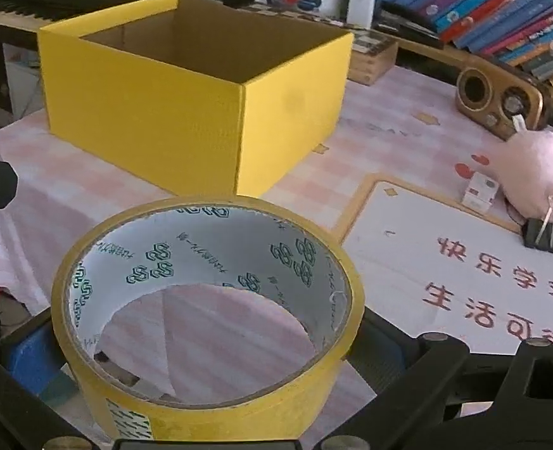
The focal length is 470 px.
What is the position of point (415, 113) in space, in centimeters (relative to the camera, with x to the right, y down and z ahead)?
(19.1, -14.8, 61.2)

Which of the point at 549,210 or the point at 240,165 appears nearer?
the point at 240,165

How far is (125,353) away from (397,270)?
27.1cm

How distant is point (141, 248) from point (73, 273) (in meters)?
0.030

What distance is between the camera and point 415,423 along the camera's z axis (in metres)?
0.066

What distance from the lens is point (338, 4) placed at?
2.759 ft

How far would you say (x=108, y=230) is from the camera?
0.433ft

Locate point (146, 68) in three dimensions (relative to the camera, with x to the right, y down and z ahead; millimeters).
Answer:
(-98, -120, 338)

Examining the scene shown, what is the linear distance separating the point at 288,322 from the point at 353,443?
25.4 centimetres

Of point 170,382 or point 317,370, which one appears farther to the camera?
point 170,382

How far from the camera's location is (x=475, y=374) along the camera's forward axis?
8.4cm

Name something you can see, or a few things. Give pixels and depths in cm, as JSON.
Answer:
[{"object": "pink plush toy", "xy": [534, 164], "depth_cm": 42.2}, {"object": "wooden speaker", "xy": [502, 97], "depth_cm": 56.8}]

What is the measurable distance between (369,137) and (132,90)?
0.283 metres

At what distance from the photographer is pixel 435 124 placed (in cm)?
59.2

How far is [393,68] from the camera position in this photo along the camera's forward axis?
0.745 meters

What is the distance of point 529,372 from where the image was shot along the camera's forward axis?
7.5 cm

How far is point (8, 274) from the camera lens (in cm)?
55.1

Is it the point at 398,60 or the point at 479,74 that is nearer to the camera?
the point at 479,74
